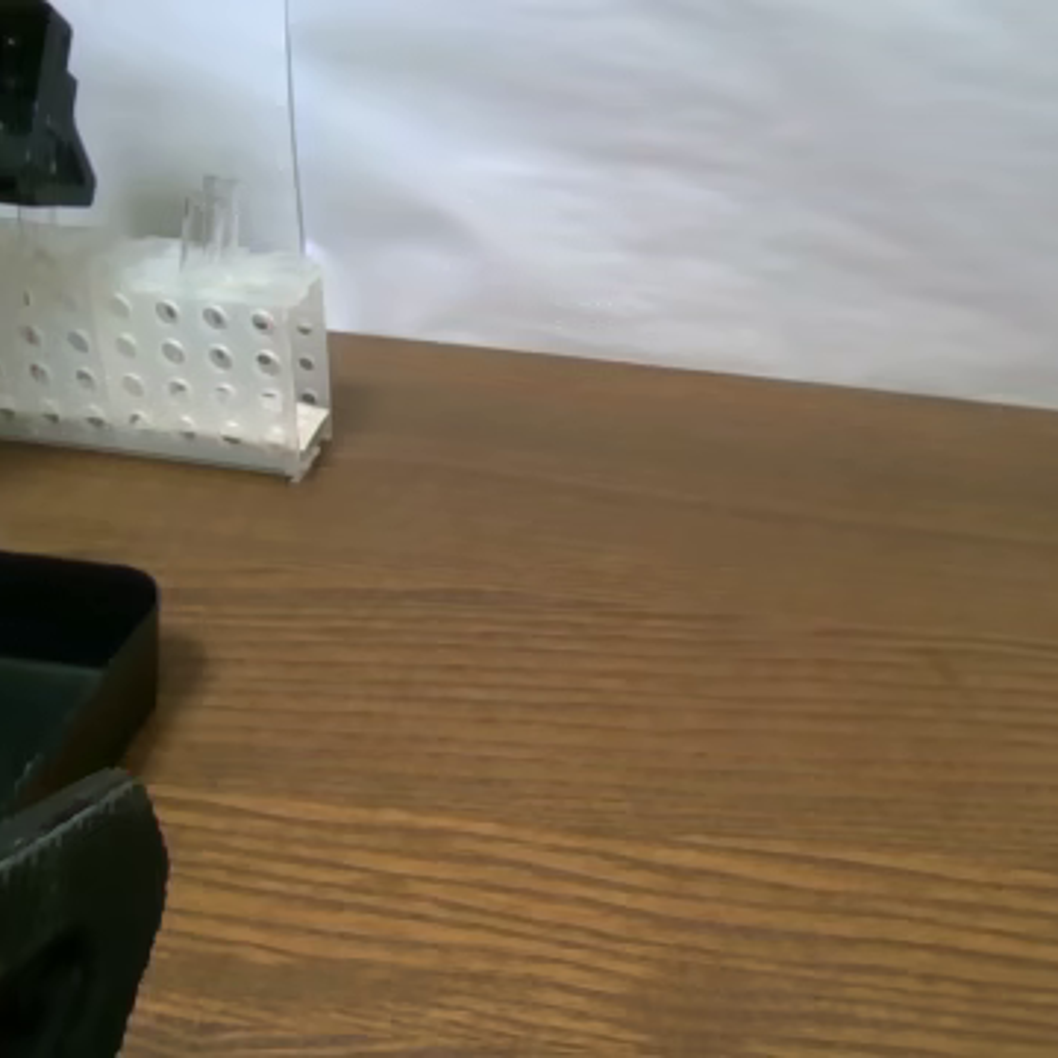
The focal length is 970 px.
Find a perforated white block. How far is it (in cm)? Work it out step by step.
Pixel: (113, 351)
Edges: (99, 447), (123, 239)
Span in the image = √((123 - 99)² + (447 - 239)²) = 209 px
True span ≈ 10.0 cm
Depth = focal length × true span / span in the image = 970 × 10.0 / 209 = 46.4 cm
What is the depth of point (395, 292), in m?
0.616
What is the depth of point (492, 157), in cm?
57.0
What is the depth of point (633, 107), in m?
0.553
